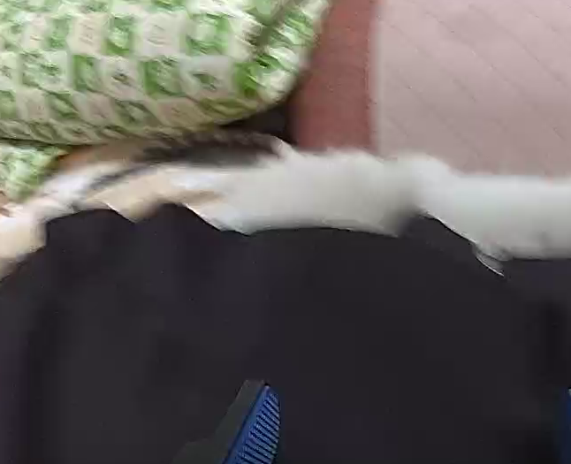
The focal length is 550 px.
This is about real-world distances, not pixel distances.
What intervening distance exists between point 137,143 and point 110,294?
415mm

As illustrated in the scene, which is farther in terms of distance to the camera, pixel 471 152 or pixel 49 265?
pixel 471 152

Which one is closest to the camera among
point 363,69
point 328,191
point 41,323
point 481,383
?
point 481,383

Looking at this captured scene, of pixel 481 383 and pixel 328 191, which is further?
pixel 328 191

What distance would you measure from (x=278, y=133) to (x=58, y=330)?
1.381 feet

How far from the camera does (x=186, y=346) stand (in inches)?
6.91

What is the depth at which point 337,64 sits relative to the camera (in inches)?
20.41

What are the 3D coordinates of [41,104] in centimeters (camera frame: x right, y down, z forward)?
(-27.4, -13.6, 54.6)

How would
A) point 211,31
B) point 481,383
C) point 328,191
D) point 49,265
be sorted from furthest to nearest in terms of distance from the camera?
point 211,31 > point 328,191 > point 49,265 > point 481,383

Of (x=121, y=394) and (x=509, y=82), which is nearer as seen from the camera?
(x=121, y=394)

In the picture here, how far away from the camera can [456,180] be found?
311 millimetres

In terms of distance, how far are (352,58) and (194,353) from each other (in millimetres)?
407

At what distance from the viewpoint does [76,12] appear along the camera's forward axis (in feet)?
1.651

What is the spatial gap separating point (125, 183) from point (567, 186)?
421 mm

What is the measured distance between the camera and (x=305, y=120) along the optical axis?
0.550 m

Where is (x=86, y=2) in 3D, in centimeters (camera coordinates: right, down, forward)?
(-21.6, -23.0, 50.0)

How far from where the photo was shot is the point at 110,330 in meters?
0.187

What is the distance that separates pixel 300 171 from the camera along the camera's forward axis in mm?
363

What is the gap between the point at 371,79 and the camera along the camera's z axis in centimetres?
50.1

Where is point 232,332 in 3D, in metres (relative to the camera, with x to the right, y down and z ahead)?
(-0.018, 0.033, 0.178)

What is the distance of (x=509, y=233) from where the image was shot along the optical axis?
0.931ft

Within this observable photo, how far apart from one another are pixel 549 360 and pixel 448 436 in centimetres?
4.4

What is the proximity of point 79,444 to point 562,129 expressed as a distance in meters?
0.447
